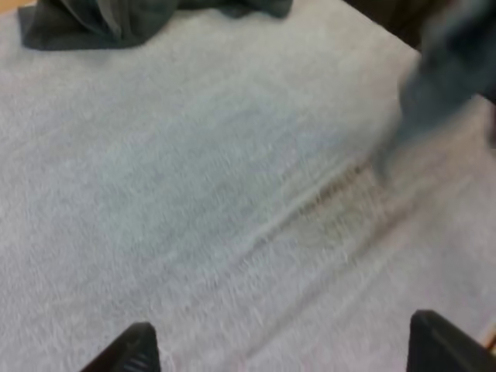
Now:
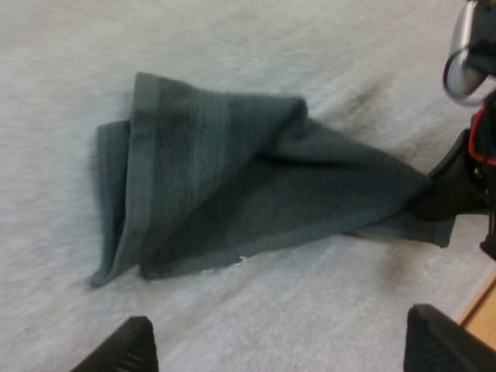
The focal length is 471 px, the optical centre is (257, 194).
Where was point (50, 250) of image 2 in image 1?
[102, 325]
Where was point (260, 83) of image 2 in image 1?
[266, 169]
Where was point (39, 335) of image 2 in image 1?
out of view
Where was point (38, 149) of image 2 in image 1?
[89, 244]
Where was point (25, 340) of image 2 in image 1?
out of view
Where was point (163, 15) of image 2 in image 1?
[183, 124]
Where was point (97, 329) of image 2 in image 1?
out of view
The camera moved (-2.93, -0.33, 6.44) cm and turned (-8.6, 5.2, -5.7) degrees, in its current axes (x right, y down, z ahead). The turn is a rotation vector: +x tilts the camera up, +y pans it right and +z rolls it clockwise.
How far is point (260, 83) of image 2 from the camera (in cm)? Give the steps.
Same point in image 1: (266, 169)
Lens distortion: small
Corrected for the turn = (266, 169) rotated by (8.6, -5.2, 5.7) degrees = (229, 96)
Disparity in x = 229 - 260 = -31 px
Pixels from centre = 229 - 257 = -28 px
Depth = (focal length * move right - pixels from centre * move ahead) / disparity = (471 * (-2.93) - (-28) * 6.44) / (-31) = (-1380.03 - (-180.32)) / (-31) = -1199.71 / (-31) = 38.7 cm
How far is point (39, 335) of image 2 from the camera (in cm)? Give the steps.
Same point in image 1: out of view, so can't triangulate
Estimated depth: about 27.8 cm
